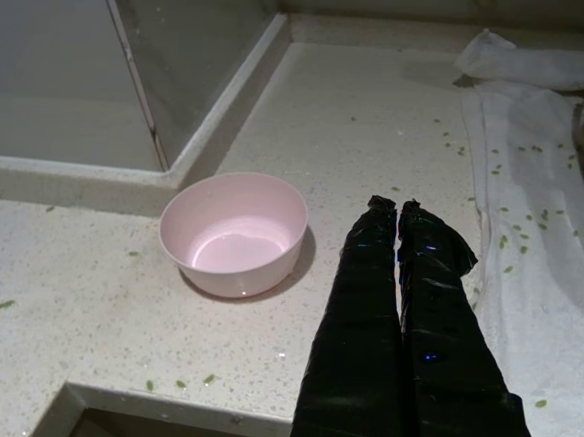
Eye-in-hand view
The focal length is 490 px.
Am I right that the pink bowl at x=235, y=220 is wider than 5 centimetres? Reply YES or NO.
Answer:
YES.
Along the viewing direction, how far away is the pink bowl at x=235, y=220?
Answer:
17.3 inches.
